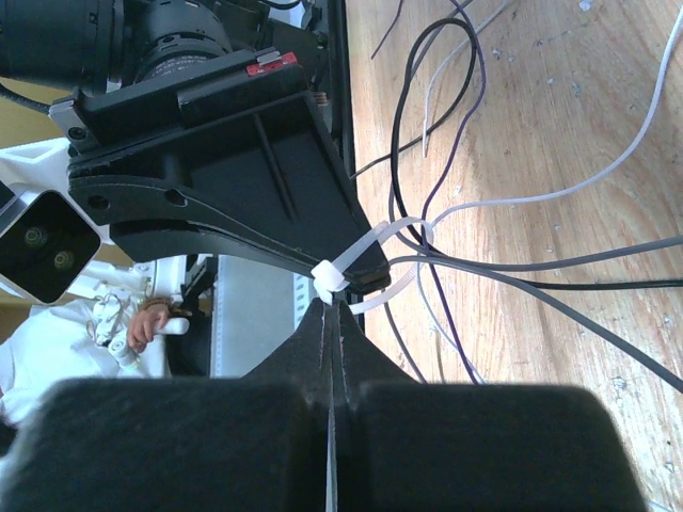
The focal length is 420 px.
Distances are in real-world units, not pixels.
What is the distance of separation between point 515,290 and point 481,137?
9.2 centimetres

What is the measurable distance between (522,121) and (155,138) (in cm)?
17.7

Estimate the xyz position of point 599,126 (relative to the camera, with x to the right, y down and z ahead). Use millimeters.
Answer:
(111, -58, 181)

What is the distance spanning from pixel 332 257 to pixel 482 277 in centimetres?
12.2

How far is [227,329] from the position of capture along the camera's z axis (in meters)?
0.69

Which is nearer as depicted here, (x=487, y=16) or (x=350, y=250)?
(x=350, y=250)

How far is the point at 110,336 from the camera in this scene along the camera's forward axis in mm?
951

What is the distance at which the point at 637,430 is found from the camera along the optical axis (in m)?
0.16

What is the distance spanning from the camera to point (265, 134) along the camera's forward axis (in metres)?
0.16

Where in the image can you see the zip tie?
(358, 250)

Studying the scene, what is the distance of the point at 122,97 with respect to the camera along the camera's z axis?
6.22 inches

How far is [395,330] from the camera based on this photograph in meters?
0.30

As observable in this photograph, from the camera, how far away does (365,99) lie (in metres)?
0.37

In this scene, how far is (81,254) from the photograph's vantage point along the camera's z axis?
0.20 metres

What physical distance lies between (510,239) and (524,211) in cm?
1.6

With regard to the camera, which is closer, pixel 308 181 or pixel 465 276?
pixel 308 181

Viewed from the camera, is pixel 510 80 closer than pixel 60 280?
No

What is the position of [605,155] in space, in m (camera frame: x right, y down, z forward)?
(0.112, -0.044, 0.178)
